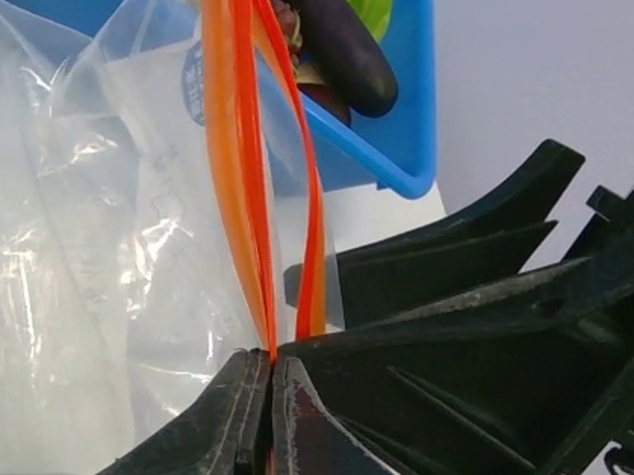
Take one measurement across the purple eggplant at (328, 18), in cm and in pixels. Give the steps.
Physical size ≈ 4.4 cm
Edge pixels: (302, 37), (348, 5)
Apparent size = √((348 - 302)² + (37 - 5)²) = 56 px
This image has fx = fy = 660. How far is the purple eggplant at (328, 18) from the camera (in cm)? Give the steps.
Depth = focal length · physical size / apparent size = 660 · 4.4 / 56 = 51.9 cm
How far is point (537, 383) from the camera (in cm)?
17.7
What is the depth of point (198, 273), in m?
0.453
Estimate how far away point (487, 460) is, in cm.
18.5
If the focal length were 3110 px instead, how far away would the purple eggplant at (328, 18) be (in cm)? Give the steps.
Depth = focal length · physical size / apparent size = 3110 · 4.4 / 56 = 244.4 cm
